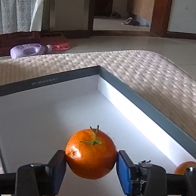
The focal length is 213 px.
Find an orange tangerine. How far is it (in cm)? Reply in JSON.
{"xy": [90, 154], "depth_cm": 13.4}
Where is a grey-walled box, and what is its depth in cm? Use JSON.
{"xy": [46, 109], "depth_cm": 28.6}
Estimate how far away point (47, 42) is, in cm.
175.8
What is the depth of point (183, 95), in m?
0.352
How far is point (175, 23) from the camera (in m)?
2.395
